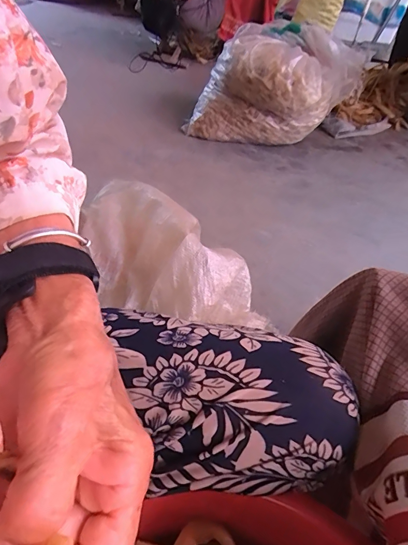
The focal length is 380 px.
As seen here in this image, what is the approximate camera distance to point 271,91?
120.2cm

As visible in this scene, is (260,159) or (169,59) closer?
(260,159)

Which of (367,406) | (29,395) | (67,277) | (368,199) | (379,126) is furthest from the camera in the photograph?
(379,126)

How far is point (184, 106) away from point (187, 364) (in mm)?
1715

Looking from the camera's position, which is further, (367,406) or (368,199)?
(368,199)

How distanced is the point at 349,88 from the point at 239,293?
1162mm

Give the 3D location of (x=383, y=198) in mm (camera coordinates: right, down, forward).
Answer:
(564, -232, 1191)

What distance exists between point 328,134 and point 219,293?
124.8 centimetres

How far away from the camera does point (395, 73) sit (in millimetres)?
1637

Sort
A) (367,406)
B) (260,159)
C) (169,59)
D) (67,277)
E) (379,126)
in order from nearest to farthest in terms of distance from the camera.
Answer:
(67,277)
(367,406)
(260,159)
(379,126)
(169,59)

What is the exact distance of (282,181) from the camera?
1182 millimetres

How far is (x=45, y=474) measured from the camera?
0.133 metres

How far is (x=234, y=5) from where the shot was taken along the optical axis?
1.936 m

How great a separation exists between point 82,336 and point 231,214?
2.974ft

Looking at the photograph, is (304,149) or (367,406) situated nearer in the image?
(367,406)

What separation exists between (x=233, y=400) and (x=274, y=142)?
1.272m

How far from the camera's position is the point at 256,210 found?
1.063m

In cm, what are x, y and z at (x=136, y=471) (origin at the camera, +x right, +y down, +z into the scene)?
(-2.8, 8.3, 16.0)

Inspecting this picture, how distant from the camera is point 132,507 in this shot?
158 mm

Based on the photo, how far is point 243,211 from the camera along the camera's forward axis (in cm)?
105.5

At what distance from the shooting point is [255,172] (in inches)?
47.87

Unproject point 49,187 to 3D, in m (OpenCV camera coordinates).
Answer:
(-0.101, -0.056, 0.243)

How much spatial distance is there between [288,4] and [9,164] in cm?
247.4
